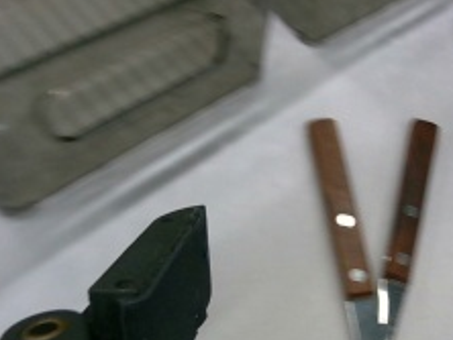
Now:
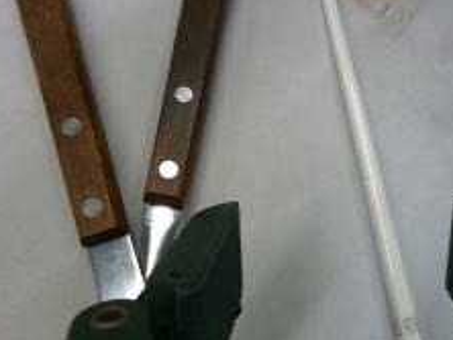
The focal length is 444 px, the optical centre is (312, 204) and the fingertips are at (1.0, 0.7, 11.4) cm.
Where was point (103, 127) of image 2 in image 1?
[360, 225]
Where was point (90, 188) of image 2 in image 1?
[356, 261]
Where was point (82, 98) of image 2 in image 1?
[348, 202]
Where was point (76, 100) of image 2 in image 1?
[344, 202]
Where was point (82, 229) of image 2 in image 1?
[348, 288]
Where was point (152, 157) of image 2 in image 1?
[390, 249]
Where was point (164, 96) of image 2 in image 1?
[397, 209]
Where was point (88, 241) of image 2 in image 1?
[353, 297]
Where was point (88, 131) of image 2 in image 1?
[355, 225]
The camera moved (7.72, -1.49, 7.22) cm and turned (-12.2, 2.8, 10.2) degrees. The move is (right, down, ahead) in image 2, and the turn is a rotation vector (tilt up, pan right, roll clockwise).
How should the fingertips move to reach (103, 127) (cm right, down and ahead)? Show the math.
Same point in image 1: (360, 225)
Lens distortion: small
Without the rotation = (360, 225) rotated by (12.2, -2.8, -10.2) degrees = (333, 123)
Parallax in x = 333 - 103 = 230 px
Pixels from centre = 333 - 312 = 21 px
Depth = (focal length · move right - pixels from centre · move ahead) / parallax = (444 · 7.72 - 21 · 7.22) / 230 = (3427.68 - 151.62) / 230 = 3276.06 / 230 = 14.2 cm
Right of the camera = (x - centre x) · depth / focal length = (103 - 312) · 14.2 / 444 = -6.7 cm
Down from the camera = (y - centre y) · depth / focal length = (127 - 204) · 14.2 / 444 = -2.5 cm
Offset = (right, down, depth) - fingertips = (-6.7, -2.5, 14.2) - (1.0, 0.7, 11.4) = (-7.7, -3.2, 2.8) cm
Is that point where the fingertips would close? no
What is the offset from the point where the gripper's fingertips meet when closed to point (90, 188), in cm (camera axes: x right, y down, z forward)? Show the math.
Same point in image 1: (356, 261)
Lens distortion: small
Without the rotation = (356, 261) rotated by (12.2, -2.8, -10.2) degrees = (335, 160)
Parallax in x = 335 - 90 = 245 px
Pixels from centre = 335 - 312 = 23 px
Depth = (focal length · move right - pixels from centre · move ahead) / parallax = (444 · 7.72 - 23 · 7.22) / 245 = (3427.68 - 166.06) / 245 = 3261.62 / 245 = 13.3 cm
Right of the camera = (x - centre x) · depth / focal length = (90 - 312) · 13.3 / 444 = -6.7 cm
Down from the camera = (y - centre y) · depth / focal length = (188 - 204) · 13.3 / 444 = -0.5 cm
Offset = (right, down, depth) - fingertips = (-6.7, -0.5, 13.3) - (1.0, 0.7, 11.4) = (-7.7, -1.2, 1.9) cm
Is that point where the fingertips would close? no
